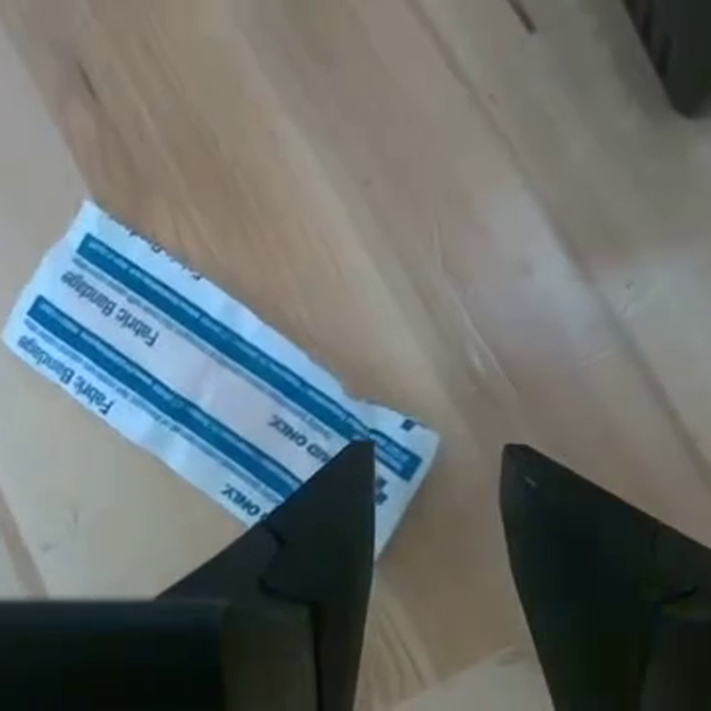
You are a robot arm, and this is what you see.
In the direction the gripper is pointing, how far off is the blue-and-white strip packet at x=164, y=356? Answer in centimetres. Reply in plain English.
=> 2.3 cm ahead.
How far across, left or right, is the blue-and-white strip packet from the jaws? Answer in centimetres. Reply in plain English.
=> Estimate: 5.3 cm to the left.
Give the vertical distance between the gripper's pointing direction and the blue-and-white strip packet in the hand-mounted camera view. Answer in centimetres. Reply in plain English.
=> Go 1.2 cm up.
